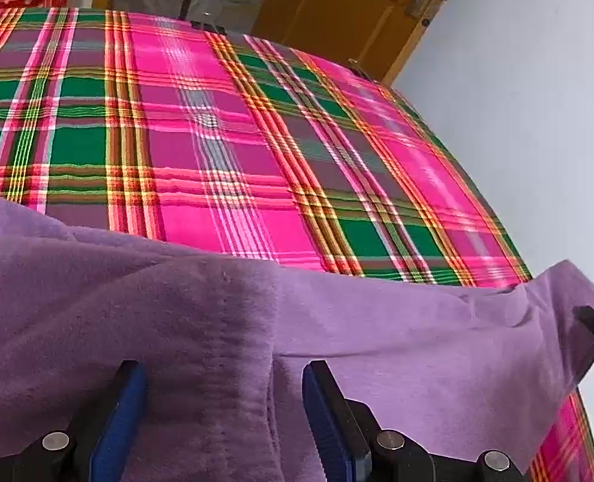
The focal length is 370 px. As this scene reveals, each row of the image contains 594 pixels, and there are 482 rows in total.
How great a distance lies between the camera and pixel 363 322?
0.666ft

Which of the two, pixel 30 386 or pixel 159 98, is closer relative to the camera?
pixel 30 386

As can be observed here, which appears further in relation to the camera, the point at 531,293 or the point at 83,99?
the point at 531,293

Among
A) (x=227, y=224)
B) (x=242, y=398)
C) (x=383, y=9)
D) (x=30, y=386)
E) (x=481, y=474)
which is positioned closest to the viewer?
(x=481, y=474)

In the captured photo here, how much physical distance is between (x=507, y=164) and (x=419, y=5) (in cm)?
51.3

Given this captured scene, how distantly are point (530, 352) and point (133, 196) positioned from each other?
0.329 meters

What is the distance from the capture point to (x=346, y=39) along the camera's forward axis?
3.723ft

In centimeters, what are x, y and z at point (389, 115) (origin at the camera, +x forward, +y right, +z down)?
(49.7, 13.6, -17.8)

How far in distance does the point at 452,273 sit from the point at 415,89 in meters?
1.119

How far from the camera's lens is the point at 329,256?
0.242m

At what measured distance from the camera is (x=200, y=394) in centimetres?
12.2

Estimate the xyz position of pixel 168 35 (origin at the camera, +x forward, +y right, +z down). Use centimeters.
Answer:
(38.0, -14.1, -25.3)

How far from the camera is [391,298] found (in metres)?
0.225

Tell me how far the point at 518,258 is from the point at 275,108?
34.6 centimetres

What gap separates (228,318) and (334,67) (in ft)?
1.697

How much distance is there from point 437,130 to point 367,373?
116.9 centimetres

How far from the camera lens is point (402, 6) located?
0.904 m

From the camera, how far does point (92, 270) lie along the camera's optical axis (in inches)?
4.88

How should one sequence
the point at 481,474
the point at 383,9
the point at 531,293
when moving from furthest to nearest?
the point at 383,9, the point at 531,293, the point at 481,474

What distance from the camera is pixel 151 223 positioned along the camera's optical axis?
0.194 m

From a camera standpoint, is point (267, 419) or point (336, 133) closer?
point (267, 419)

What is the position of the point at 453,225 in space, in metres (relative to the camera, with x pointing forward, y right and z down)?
(0.369, 0.166, -0.019)

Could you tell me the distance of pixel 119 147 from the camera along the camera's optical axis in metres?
0.219
